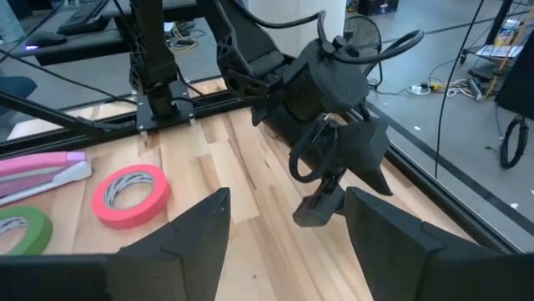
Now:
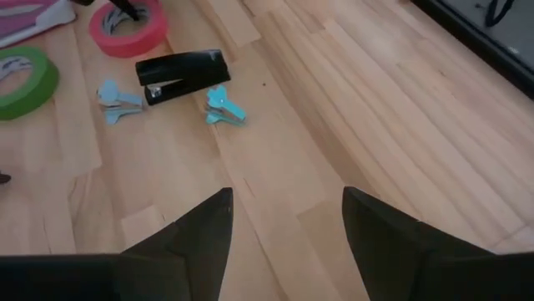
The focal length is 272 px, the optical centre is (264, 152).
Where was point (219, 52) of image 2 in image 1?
hidden
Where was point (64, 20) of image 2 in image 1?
[80, 177]
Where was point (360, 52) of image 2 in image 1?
hidden
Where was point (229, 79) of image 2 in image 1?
hidden
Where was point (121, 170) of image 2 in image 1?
out of view
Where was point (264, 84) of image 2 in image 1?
[254, 276]
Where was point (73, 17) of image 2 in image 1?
[90, 174]
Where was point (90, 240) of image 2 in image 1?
out of view
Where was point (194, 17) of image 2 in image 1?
[198, 184]
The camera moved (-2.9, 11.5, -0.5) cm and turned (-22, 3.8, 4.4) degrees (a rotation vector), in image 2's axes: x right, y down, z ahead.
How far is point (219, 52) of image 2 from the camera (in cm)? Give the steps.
Match in image 1: hidden, so can't triangulate
Depth by eye ≈ 36.7 cm
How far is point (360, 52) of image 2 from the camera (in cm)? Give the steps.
Match in image 1: hidden, so can't triangulate
Depth by eye ≈ 39.9 cm
